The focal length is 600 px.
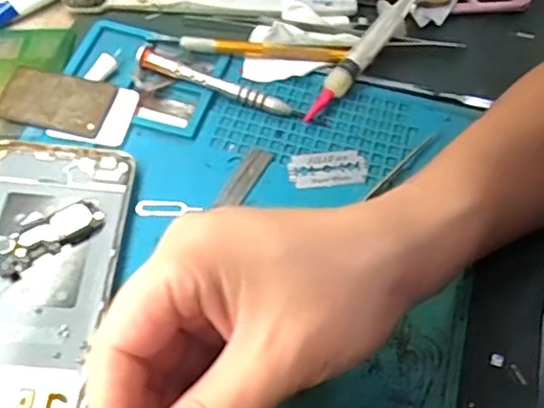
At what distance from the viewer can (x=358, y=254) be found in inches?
7.62

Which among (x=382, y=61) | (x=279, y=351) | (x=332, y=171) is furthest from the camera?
(x=382, y=61)

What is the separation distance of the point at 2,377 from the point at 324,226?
0.531 feet

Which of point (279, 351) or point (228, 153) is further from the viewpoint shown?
point (228, 153)

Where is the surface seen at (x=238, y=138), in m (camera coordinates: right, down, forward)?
(-0.018, -0.037, 0.339)

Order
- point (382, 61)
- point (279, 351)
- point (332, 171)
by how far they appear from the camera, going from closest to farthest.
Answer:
1. point (279, 351)
2. point (332, 171)
3. point (382, 61)

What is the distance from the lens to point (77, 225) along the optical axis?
300mm

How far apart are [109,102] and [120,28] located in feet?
0.201

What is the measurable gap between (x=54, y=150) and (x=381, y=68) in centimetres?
19.4

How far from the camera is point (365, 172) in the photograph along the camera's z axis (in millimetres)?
326

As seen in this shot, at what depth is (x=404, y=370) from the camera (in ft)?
0.888

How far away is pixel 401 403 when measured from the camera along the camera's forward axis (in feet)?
0.863

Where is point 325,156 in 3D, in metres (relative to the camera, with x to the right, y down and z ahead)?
(0.030, -0.026, 0.332)

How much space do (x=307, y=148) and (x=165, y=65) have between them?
0.317ft

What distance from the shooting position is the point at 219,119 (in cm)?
34.4

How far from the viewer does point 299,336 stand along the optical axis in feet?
0.614

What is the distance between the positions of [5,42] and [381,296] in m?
0.295

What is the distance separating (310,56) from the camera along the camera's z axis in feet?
1.206

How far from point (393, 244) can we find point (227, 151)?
0.511ft

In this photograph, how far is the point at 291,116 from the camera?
0.343m

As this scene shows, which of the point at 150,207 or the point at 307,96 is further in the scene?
the point at 307,96

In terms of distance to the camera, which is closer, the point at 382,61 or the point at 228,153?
the point at 228,153

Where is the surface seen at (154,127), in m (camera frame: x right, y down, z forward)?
(-0.065, -0.042, 0.337)
